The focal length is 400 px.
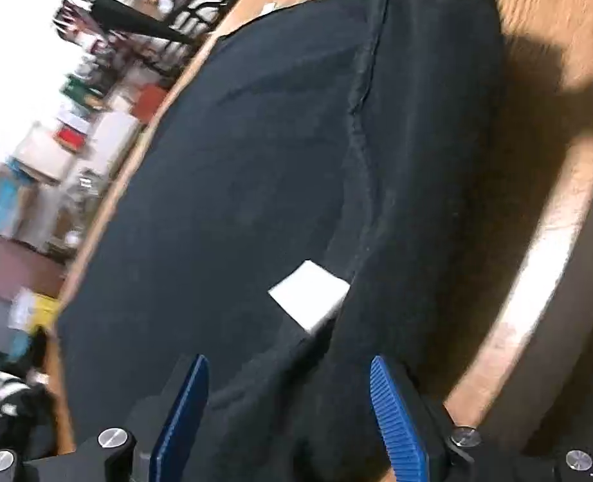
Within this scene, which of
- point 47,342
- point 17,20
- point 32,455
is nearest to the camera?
point 32,455

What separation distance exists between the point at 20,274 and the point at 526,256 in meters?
2.571

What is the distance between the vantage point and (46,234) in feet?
6.430

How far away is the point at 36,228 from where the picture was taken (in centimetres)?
191.5

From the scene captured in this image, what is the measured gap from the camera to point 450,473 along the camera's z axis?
0.212ft

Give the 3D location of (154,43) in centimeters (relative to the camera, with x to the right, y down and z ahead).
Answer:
(-79.3, -112.6, 192.3)

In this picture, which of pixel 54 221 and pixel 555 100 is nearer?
pixel 555 100

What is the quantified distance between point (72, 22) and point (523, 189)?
2.281 meters

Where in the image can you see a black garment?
(229, 172)

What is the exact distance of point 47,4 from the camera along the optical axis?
182.5 cm

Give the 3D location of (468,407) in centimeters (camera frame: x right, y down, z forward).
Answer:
(6.0, 5.7, 11.8)

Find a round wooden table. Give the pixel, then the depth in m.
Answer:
[550, 108], 0.140 m

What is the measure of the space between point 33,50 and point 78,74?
1.269ft

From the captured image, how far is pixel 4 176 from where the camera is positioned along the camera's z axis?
183.3 cm

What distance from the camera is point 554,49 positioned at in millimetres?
147

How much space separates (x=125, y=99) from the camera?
79.40 inches

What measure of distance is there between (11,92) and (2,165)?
47.1cm

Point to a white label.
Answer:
(309, 295)

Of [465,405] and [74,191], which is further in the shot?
[74,191]

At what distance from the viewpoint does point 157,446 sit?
0.226 feet
